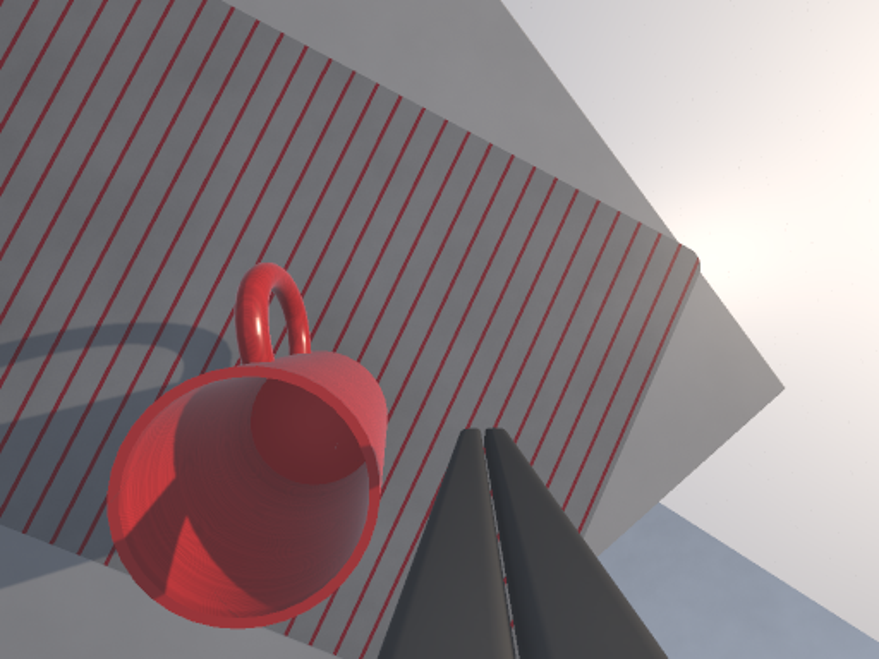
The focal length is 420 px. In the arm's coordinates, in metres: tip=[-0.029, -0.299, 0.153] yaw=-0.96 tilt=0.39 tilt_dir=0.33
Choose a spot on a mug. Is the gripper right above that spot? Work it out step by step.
Mug: at (253, 474)
Spot straight below the gripper: (438, 385)
Offset right in the image: about -0.090 m
Offset up in the image: about -0.036 m
Image right, in the arm's axes = (cos(yaw), sin(yaw)) = (cos(-0.96), sin(-0.96)) = (0.574, -0.819)
Image up, in the arm's axes = (-sin(yaw), cos(yaw)) = (0.819, 0.574)
Move = offset right * image right + offset up * image up = -0.090 * (0.574, -0.819) + (-0.036) * (0.819, 0.574) = (-0.081, 0.053) m
Goal = tip + move = (-0.029, -0.299) + (-0.081, 0.053) = (-0.110, -0.246) m
Distance to move = sqrt((-0.081)^2 + 0.053^2) = 0.097 m
Lined up (within 0.02 m)? 0.097 >= 0.02, so no
